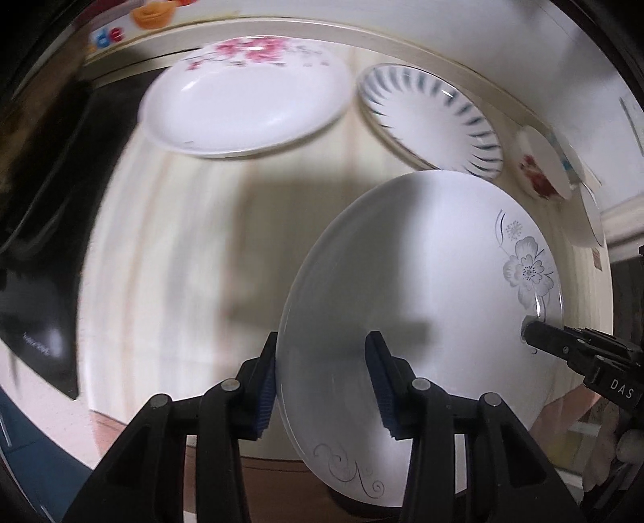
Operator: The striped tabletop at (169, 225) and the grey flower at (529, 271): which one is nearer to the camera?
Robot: The grey flower.
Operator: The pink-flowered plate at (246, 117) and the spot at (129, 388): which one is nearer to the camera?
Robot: The spot at (129, 388).
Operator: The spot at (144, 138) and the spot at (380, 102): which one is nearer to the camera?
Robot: The spot at (144, 138).
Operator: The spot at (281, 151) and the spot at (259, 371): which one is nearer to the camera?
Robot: The spot at (259, 371).
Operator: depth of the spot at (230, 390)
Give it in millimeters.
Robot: Approx. 69 mm.
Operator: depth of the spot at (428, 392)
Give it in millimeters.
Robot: Approx. 66 mm.
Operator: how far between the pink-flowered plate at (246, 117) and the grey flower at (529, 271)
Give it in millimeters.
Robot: Approx. 322 mm.
